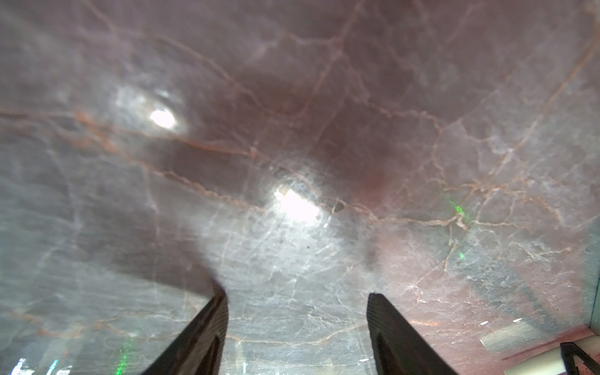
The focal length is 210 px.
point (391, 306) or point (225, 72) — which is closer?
point (225, 72)

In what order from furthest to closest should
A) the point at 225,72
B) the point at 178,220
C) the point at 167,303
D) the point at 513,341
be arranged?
the point at 513,341
the point at 167,303
the point at 178,220
the point at 225,72

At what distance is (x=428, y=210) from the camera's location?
84 millimetres

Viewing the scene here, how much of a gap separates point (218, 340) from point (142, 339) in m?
0.05

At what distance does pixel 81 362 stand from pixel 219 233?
0.387 ft

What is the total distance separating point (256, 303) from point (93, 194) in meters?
0.08

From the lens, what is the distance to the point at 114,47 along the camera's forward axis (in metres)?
0.04

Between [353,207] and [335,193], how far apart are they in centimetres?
1.0

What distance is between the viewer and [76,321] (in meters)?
0.09

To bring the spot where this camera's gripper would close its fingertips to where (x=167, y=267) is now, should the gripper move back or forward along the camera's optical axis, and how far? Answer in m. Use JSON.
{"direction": "back", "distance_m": 0.017}

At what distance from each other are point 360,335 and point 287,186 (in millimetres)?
149

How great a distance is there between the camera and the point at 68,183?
0.05 m

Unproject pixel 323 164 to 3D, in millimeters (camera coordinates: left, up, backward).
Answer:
(-7, 6, -63)

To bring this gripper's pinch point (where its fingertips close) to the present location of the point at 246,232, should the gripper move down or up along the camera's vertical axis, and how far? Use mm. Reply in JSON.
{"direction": "up", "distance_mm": 35}

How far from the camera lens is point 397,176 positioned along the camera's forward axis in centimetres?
7.0

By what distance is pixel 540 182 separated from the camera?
0.09m

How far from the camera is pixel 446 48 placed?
0.162ft

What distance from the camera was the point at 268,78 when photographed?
4.7 cm

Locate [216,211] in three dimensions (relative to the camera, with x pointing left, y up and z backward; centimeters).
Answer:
(2.6, -0.8, -6.7)

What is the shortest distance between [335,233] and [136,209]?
0.07m

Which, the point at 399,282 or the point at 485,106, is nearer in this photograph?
the point at 485,106

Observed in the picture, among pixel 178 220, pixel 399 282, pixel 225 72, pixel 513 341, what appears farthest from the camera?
pixel 513 341

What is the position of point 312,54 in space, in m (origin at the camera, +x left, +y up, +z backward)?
(-0.003, 0.027, -0.046)

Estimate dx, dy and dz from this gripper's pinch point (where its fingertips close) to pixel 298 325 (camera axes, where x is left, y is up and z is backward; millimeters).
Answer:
(0, -29, -33)

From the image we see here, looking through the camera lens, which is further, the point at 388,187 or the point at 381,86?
the point at 388,187

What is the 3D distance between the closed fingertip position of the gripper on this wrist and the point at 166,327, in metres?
0.07

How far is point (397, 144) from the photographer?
63 millimetres
